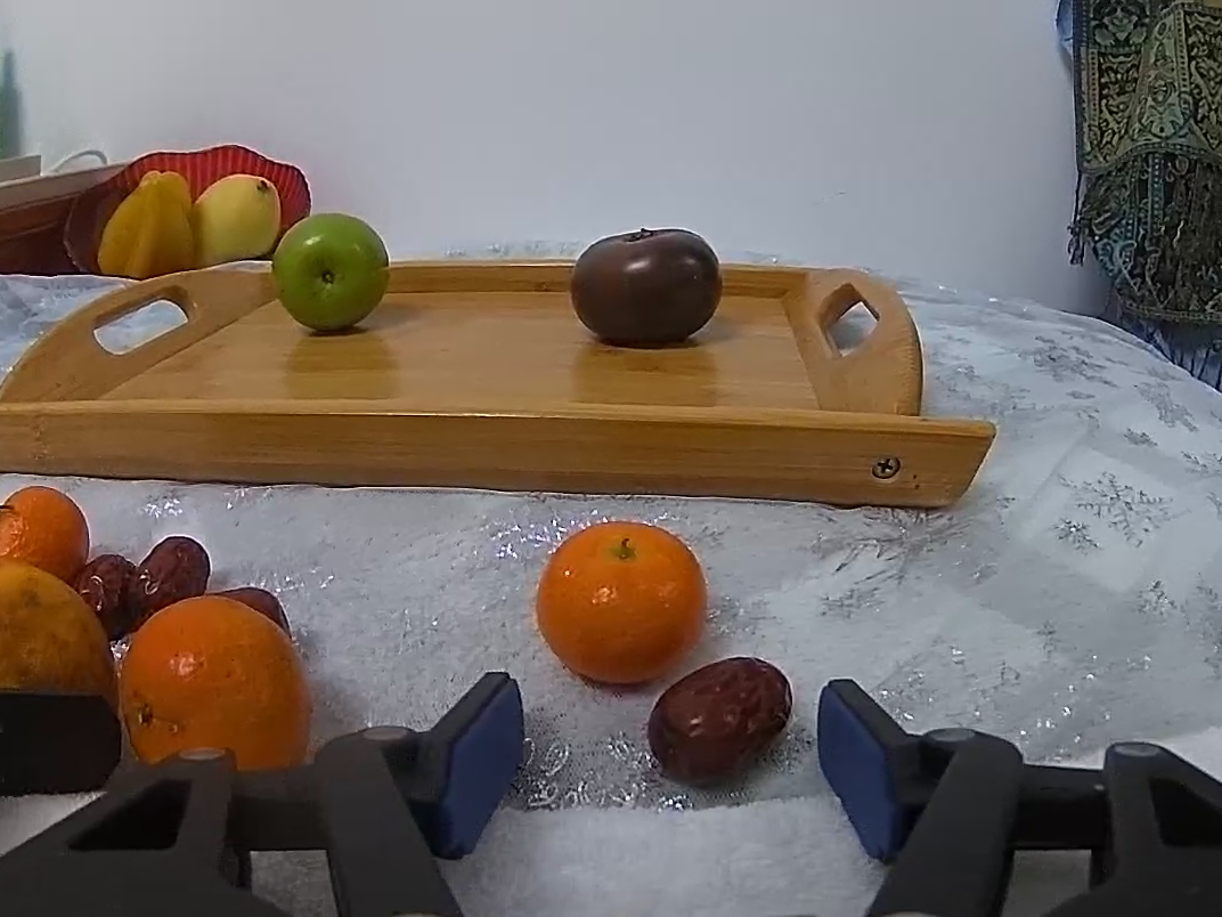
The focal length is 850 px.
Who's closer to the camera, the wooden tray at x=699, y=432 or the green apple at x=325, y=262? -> wooden tray
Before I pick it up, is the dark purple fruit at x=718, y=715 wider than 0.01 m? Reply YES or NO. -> YES
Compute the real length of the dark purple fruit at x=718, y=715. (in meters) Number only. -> 0.03
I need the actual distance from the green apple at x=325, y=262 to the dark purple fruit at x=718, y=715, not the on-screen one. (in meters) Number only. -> 0.31
